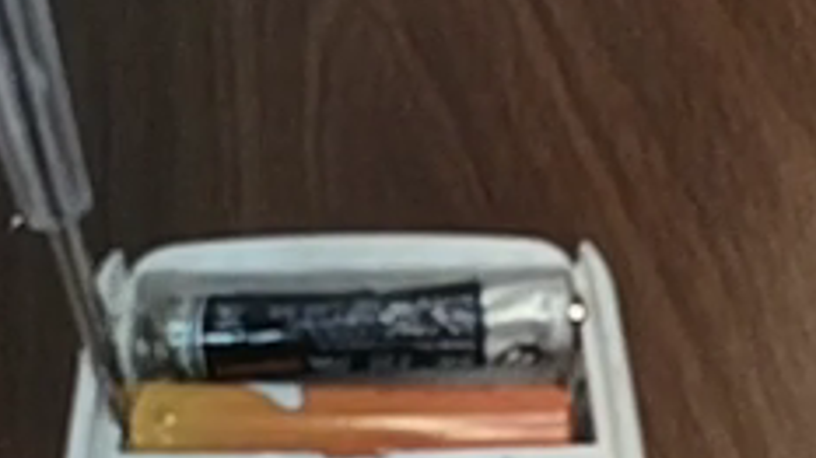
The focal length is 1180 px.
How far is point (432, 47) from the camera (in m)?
0.195
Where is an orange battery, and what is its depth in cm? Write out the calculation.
Location: (173, 414)
Endpoints: (134, 418), (572, 422)
Size in the image = √((572 - 134)² + (422 - 418)²) = 438 px
True size ≈ 4.2 cm
Distance from the camera = focal length · true size / size in the image = 1180 · 4.2 / 438 = 11.3 cm
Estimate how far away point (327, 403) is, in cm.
11.1
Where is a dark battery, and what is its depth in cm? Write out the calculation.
Location: (502, 326)
Endpoints: (134, 328), (576, 328)
Size in the image = 576 - 134 = 442 px
True size ≈ 4.5 cm
Distance from the camera = focal length · true size / size in the image = 1180 · 4.5 / 442 = 12.0 cm
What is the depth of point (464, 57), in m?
0.191
